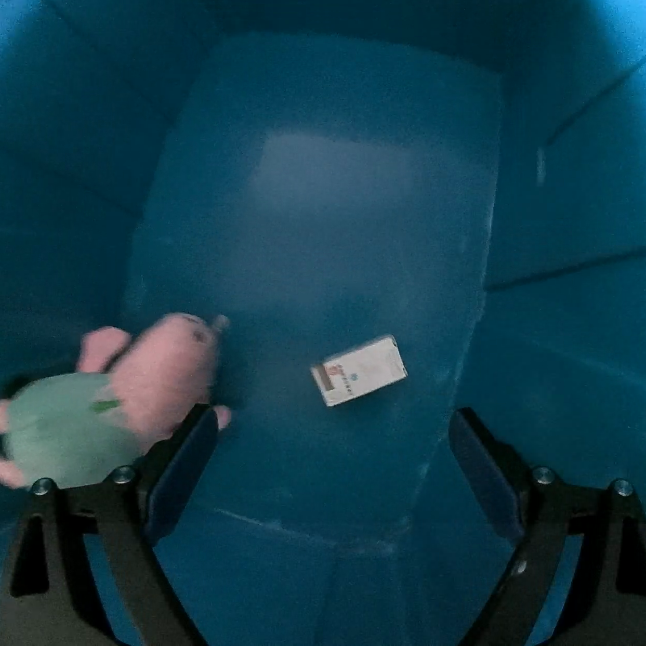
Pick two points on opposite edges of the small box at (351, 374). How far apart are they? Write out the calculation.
Physical size ≈ 6.1 cm
Edge pixels: (319, 387), (399, 355)
Size in pixels = √((399 − 319)² + (387 − 355)²) = 86 px
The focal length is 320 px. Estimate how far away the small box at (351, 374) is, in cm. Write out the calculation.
Distance = focal length × physical size ÷ size in pixels = 320 × 6.1 ÷ 86 = 22.7 cm
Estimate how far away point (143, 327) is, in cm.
26.1
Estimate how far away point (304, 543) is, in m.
0.24
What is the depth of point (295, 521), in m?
0.26
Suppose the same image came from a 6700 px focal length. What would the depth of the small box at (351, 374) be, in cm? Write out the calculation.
Distance = focal length × physical size ÷ size in pixels = 6700 × 6.1 ÷ 86 = 475.2 cm
